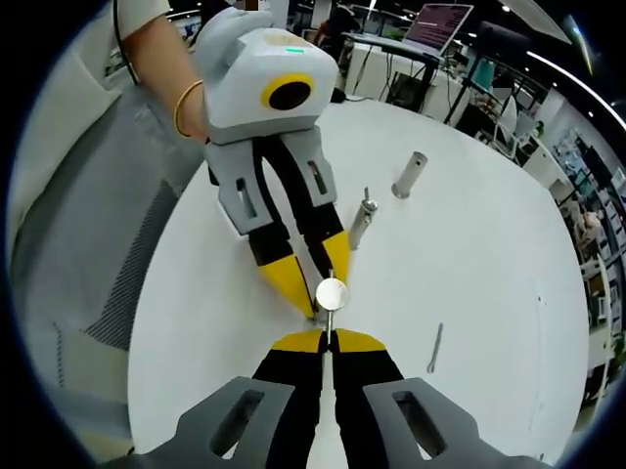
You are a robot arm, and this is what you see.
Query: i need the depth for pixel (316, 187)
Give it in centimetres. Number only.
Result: 13.4
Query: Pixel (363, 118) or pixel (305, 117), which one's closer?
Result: pixel (305, 117)
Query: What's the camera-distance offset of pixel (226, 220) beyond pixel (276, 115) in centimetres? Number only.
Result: 11.5
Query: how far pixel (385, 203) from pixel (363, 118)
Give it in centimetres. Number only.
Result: 22.4
